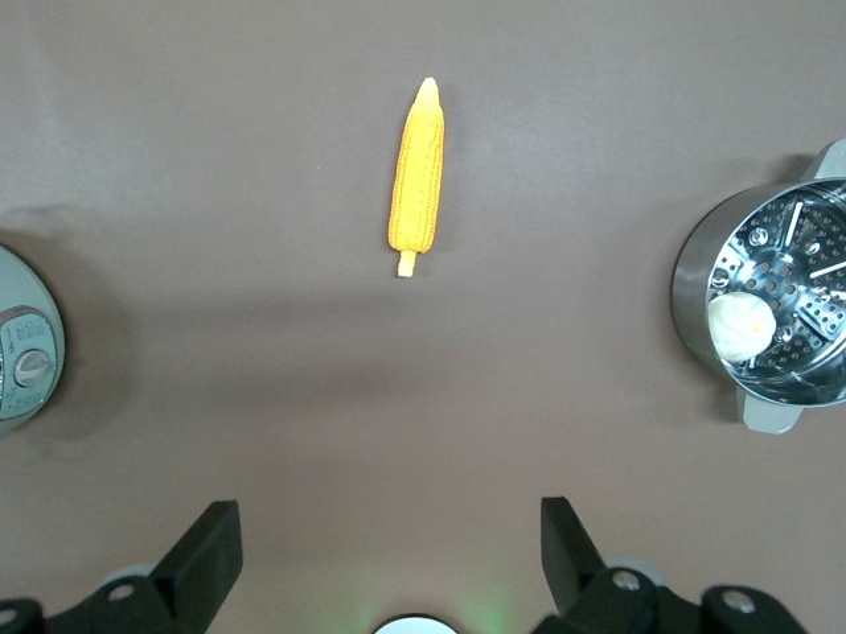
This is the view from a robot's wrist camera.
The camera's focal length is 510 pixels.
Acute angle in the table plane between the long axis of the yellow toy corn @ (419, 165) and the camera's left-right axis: 84°
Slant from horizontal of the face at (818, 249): 8°
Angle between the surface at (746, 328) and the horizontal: 15°
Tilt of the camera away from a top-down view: 12°
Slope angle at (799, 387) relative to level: 72°
